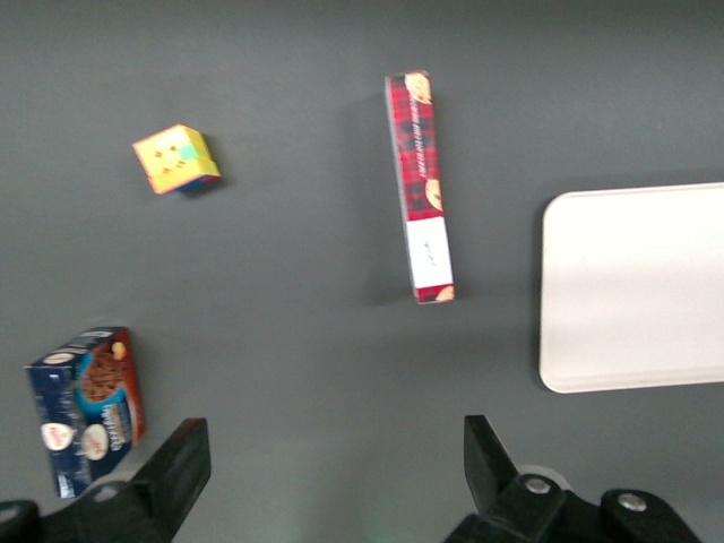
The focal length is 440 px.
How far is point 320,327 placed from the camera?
0.573m

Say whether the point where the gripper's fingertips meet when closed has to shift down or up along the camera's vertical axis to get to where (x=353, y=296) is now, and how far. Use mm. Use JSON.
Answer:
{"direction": "up", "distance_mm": 27}

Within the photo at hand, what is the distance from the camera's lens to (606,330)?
0.580m

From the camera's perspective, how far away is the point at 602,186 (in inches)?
21.29

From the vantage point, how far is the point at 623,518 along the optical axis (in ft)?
0.292

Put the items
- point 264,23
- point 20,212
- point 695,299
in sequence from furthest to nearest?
point 695,299 > point 20,212 > point 264,23

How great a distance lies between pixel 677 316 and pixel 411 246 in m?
0.391

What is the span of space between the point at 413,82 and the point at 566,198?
0.249 metres

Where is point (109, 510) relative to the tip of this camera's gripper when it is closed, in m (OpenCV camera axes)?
(-0.045, 0.000, -0.066)

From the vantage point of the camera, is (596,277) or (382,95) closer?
(382,95)

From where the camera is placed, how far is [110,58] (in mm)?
499

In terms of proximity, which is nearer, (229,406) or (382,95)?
(382,95)

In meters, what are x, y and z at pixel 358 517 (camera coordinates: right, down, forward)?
(-0.011, 0.349, 0.636)

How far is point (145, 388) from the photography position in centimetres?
58.6

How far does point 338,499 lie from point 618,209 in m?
0.544

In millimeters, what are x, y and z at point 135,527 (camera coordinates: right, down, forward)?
(-45, 49, 86)

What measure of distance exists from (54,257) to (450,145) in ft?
1.674

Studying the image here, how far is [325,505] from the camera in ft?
2.066

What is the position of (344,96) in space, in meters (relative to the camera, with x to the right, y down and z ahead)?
(-0.025, -0.212, 0.514)

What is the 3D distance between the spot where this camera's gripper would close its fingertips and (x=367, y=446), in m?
0.484

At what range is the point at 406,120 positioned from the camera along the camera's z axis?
0.436 metres

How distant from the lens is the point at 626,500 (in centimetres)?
9.4

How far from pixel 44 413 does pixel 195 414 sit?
0.591ft

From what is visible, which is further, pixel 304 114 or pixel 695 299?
pixel 695 299

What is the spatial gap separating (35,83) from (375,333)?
497 mm

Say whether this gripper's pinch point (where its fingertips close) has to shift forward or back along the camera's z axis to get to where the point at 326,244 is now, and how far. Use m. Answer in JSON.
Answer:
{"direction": "forward", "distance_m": 0.387}

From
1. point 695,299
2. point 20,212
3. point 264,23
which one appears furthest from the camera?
point 695,299
